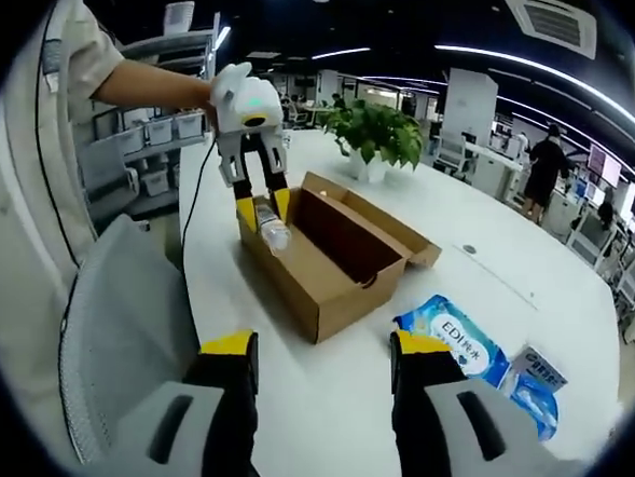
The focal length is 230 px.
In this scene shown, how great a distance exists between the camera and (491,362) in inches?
8.09

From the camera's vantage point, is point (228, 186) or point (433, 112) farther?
point (433, 112)

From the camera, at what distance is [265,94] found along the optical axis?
201 mm

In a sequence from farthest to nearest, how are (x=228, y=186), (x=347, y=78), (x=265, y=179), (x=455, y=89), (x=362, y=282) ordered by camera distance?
(x=347, y=78) > (x=455, y=89) > (x=362, y=282) > (x=265, y=179) > (x=228, y=186)

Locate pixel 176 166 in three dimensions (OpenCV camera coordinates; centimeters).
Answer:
(-167.1, -83.6, 221.1)

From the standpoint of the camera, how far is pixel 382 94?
5.326 m

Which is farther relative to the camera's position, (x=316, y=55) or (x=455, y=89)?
(x=316, y=55)

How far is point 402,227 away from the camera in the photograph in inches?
18.77

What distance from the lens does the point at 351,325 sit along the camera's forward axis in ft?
1.035

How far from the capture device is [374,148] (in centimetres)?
67.7

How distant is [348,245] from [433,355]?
0.333 m

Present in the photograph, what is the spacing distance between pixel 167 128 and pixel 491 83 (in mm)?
6215

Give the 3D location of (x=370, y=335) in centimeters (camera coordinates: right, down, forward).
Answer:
(7.5, 13.9, 30.0)

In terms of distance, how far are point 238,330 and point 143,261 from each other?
0.185 metres

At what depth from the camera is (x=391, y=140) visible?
66.2cm

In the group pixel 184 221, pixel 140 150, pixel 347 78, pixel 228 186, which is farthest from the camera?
pixel 347 78

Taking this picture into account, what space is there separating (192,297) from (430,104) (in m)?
6.542

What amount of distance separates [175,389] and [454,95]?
6.181 metres

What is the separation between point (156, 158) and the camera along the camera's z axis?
231.4 centimetres

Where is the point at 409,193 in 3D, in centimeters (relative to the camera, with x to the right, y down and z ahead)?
(32.2, -15.7, 74.4)

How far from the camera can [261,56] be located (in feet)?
15.865

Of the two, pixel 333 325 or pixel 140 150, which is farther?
pixel 140 150

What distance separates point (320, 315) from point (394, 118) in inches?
26.22
